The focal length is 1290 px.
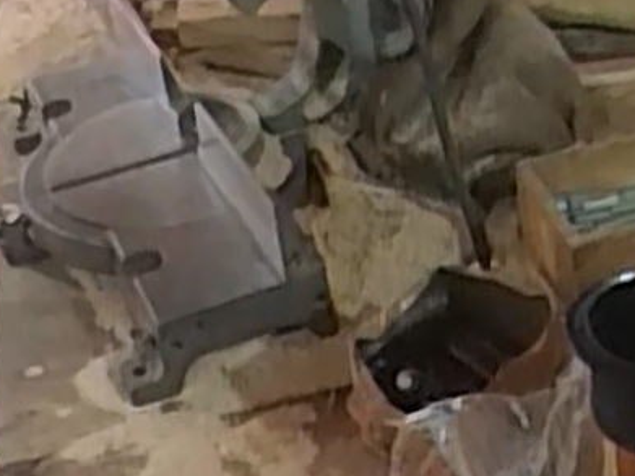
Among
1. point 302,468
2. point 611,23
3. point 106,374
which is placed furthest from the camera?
point 611,23

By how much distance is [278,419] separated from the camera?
86.4cm

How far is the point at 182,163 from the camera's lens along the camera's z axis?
3.412ft

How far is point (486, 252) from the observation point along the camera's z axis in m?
0.97

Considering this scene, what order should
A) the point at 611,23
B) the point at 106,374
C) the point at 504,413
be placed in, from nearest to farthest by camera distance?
the point at 504,413
the point at 106,374
the point at 611,23

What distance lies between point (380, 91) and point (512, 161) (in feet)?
0.39

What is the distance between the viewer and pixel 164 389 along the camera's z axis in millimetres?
900

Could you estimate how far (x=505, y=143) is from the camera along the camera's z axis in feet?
3.16

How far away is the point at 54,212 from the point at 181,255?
0.14 metres

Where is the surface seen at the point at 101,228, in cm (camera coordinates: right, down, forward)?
(-16.4, -0.7, 98.0)

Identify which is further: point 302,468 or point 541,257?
point 541,257

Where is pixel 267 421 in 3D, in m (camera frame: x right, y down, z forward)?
(-0.034, 0.123, 0.866)

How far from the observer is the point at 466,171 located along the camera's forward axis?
98.9 centimetres

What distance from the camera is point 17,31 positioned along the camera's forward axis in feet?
4.76

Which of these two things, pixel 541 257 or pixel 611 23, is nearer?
pixel 541 257

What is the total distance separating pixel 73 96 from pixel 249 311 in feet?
1.23

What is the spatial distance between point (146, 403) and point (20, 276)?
0.671 ft

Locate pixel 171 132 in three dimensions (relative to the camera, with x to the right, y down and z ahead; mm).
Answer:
(-118, -85, 1046)

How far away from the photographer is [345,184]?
1.02m

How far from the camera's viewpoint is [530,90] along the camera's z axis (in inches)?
38.07

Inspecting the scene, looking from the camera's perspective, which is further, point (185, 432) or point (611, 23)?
point (611, 23)

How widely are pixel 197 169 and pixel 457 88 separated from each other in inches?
8.50

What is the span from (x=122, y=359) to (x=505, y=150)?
32.2cm
